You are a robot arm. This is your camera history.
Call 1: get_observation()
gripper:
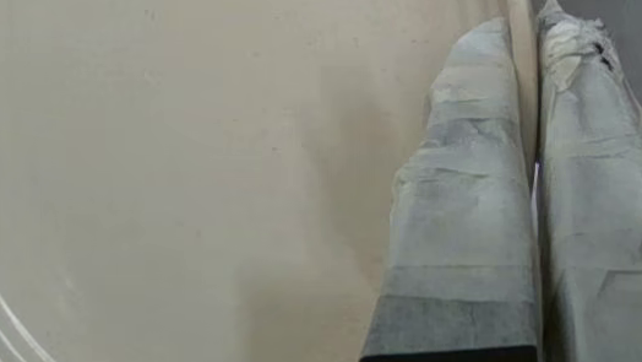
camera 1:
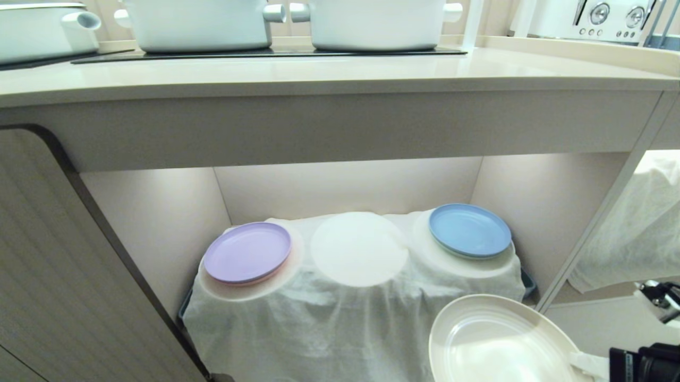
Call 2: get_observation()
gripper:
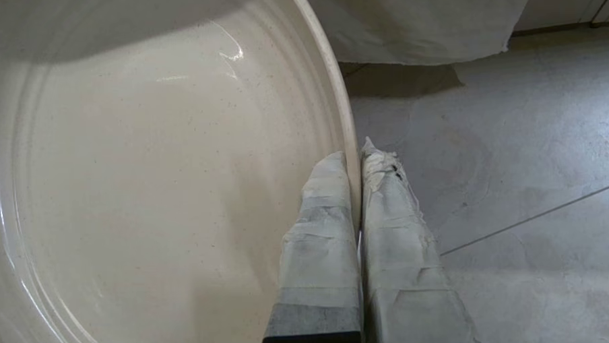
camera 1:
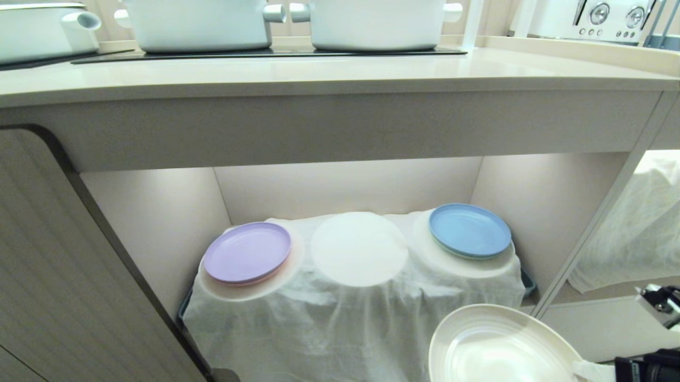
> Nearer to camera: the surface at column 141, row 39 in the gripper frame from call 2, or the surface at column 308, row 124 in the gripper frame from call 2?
The surface at column 308, row 124 in the gripper frame from call 2
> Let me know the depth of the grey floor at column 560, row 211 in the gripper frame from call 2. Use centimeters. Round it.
Roughly 61 centimetres
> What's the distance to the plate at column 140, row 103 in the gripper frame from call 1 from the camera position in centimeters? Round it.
Roughly 21 centimetres
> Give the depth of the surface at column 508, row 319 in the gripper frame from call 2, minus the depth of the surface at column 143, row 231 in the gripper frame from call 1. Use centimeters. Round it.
42 centimetres
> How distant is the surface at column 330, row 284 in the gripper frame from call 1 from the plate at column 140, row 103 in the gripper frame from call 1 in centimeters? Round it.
Roughly 7 centimetres
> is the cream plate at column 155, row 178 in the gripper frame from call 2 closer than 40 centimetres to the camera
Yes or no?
Yes
